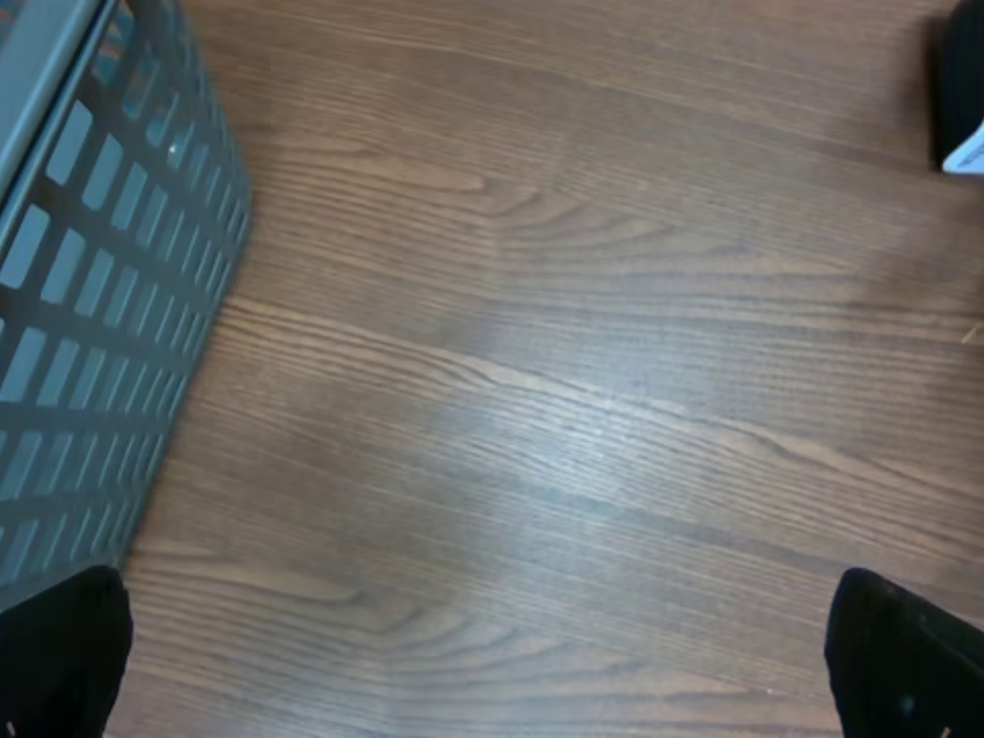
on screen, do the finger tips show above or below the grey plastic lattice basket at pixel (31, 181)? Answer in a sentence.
In the frame, the finger tips are below the grey plastic lattice basket at pixel (31, 181).

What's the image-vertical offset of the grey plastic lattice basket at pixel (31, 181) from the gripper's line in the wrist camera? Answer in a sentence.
In the eye-in-hand camera, the up/down gap between the gripper's aim and the grey plastic lattice basket is 1.5 inches up.

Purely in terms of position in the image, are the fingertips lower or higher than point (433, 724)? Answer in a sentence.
The fingertips are higher in the image.

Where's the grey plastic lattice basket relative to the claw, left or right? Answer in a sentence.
To bring the tool in line with the grey plastic lattice basket, nudge it left.

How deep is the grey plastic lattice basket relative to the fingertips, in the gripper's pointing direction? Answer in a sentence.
Projected onto the approach axis, the distance from the fingertips to the grey plastic lattice basket comes to 4.8 inches.

